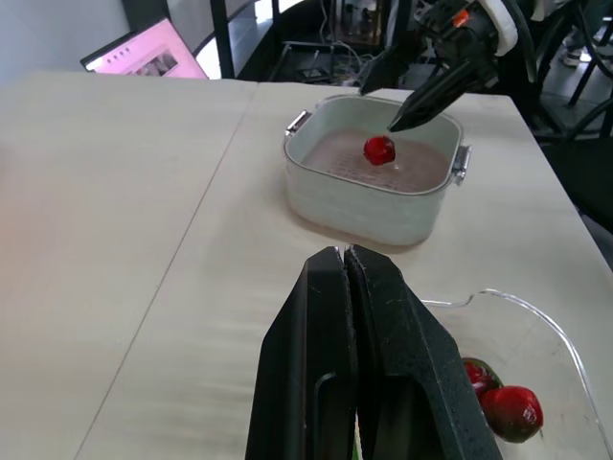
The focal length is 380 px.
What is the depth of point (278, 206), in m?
0.38
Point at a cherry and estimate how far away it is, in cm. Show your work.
Position in the image: (379, 150)
Opposite edges: (364, 150), (395, 150)
Size in pixels = 395 - 364 = 31 px
True size ~ 3.0 cm
Distance = focal length * true size / size in pixels = 380 * 3.0 / 31 = 36.8 cm
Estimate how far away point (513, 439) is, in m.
0.21
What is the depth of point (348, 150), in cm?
40.8
